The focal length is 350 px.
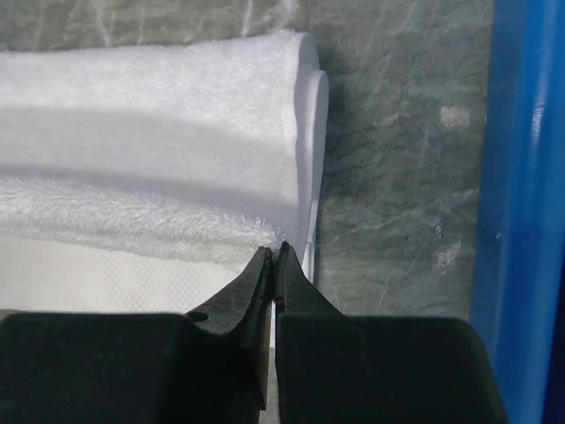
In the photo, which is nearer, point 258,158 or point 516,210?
point 516,210

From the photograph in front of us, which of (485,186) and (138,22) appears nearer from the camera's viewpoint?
(485,186)

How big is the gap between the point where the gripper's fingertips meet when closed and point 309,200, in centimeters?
4.9

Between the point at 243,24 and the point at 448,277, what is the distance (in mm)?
229

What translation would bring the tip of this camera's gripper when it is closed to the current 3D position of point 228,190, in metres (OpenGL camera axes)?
(-0.028, 0.029, -0.040)

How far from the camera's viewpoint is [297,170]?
0.179m

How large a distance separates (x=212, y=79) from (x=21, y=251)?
0.254 metres

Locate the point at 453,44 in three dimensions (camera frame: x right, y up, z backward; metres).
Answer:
(0.105, 0.106, -0.220)

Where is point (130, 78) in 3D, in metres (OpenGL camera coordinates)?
(-0.095, 0.079, -0.206)

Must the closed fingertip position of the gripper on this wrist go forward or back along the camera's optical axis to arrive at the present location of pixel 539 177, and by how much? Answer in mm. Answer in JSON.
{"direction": "back", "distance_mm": 31}

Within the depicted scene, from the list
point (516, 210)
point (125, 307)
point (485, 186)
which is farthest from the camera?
point (125, 307)

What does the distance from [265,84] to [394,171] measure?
111 millimetres

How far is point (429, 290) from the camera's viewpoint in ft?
0.820

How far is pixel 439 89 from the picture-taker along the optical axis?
22.6 centimetres

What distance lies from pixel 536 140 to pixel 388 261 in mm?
149

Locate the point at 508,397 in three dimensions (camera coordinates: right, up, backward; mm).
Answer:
(87, -74, -136)

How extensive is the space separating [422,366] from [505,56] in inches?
8.13

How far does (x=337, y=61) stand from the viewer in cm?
23.4

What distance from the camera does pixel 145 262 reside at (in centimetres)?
27.6

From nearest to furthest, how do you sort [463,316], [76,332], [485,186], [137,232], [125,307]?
[76,332]
[137,232]
[485,186]
[463,316]
[125,307]

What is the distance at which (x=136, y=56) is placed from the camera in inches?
8.15

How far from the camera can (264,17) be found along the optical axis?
0.777 feet

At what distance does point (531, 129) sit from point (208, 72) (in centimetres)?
15.5

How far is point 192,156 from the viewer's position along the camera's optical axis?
0.644ft

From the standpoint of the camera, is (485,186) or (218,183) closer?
(218,183)

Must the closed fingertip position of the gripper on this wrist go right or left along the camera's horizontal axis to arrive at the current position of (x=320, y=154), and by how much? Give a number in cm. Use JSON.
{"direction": "right", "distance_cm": 2.4}

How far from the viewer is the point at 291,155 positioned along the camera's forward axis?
179 millimetres
